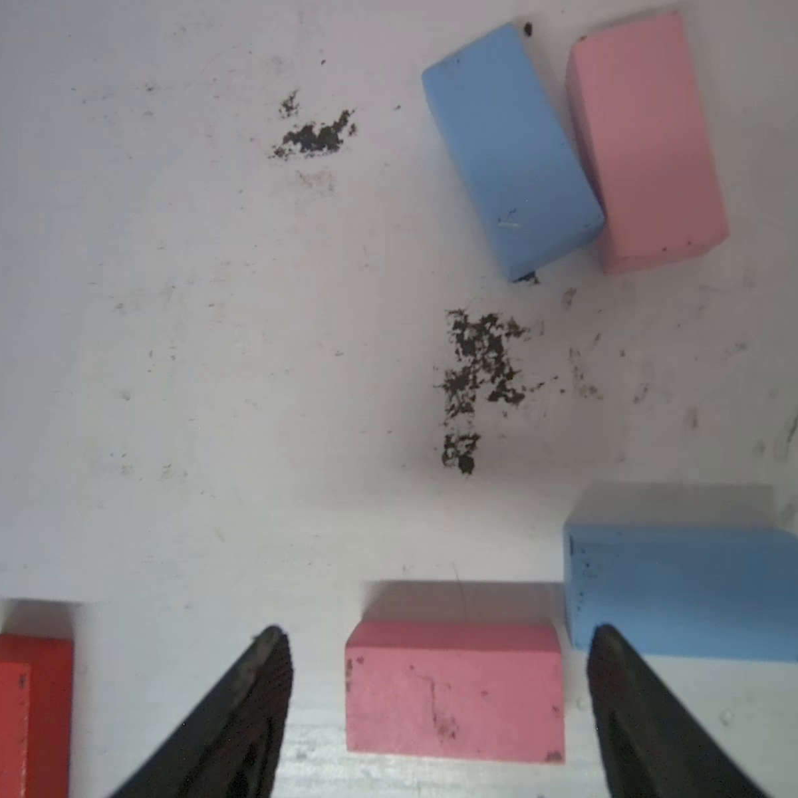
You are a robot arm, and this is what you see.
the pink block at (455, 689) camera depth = 0.124m
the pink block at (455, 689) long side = 0.060m
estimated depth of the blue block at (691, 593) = 0.117m
